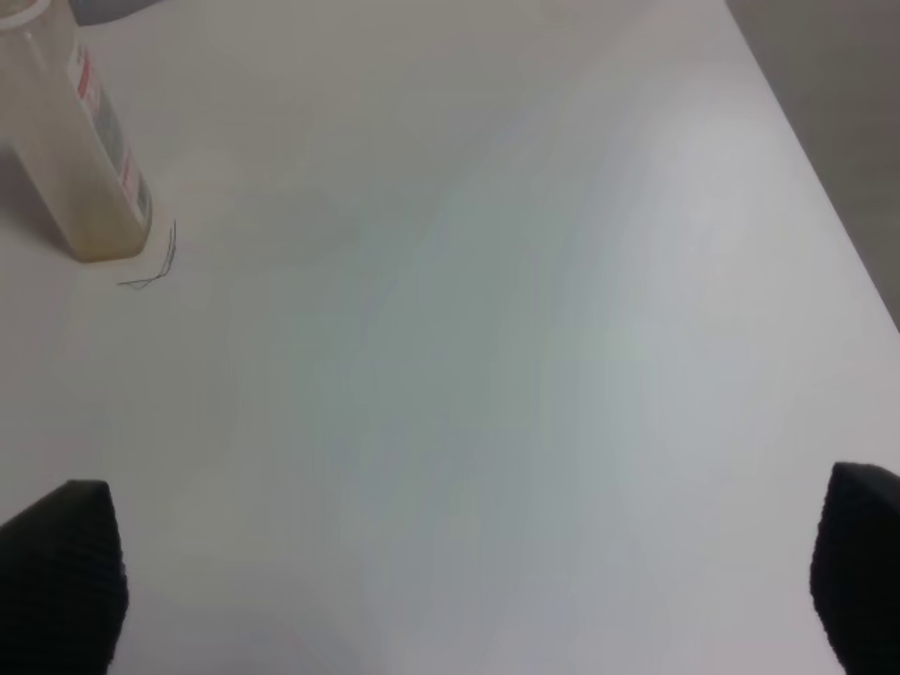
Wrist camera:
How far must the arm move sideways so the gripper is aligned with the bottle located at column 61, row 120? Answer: 18.4 centimeters left
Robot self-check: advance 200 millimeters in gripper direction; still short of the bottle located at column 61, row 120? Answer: yes
